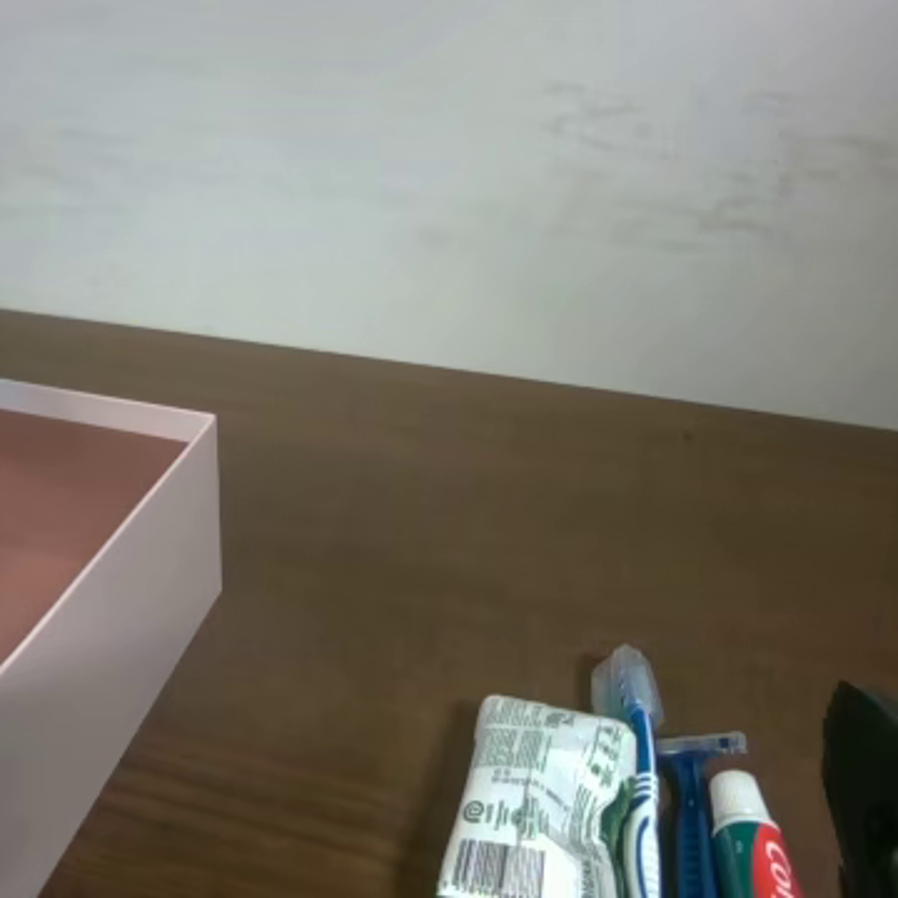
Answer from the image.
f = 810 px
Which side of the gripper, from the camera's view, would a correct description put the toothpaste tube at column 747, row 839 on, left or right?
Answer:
Right
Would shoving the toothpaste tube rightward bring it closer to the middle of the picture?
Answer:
No
